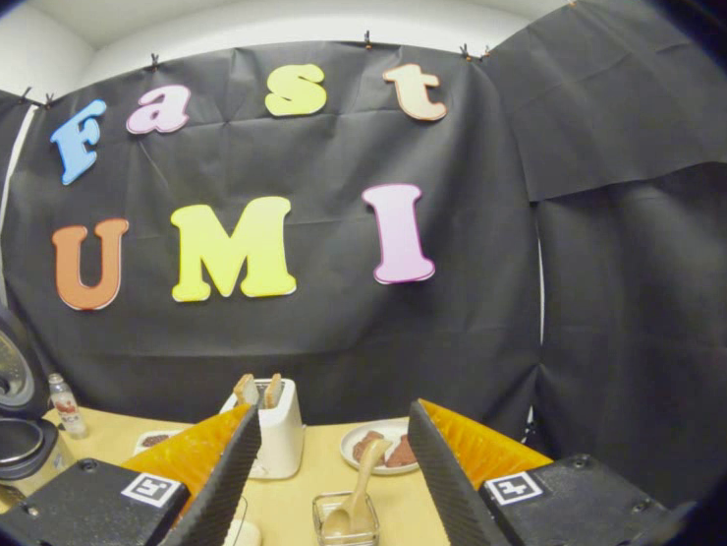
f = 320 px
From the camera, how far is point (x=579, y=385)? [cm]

71.4 cm

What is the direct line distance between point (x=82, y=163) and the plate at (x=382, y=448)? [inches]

48.5 in

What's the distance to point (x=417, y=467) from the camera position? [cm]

48.4 cm

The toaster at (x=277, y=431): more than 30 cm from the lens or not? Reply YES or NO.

YES

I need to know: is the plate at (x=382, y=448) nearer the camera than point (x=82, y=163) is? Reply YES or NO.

YES

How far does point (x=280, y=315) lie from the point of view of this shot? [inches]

32.0 in

